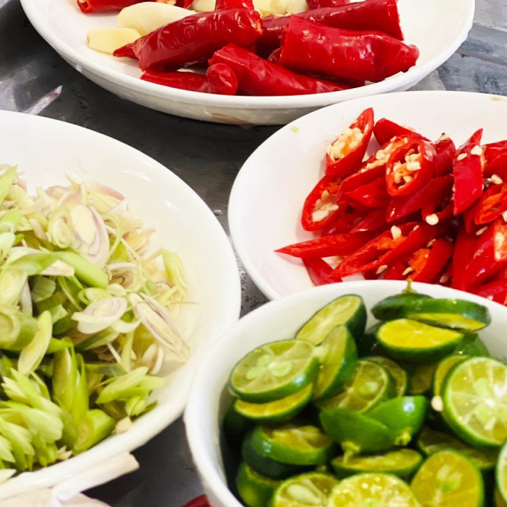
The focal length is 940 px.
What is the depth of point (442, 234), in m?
0.36
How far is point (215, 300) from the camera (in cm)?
31.3
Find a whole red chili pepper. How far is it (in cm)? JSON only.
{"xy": [194, 38], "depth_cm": 43.7}
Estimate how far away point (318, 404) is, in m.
0.24
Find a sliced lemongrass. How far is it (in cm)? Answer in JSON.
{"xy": [160, 326], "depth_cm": 29.9}
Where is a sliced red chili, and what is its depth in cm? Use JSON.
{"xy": [388, 248], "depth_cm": 35.3}
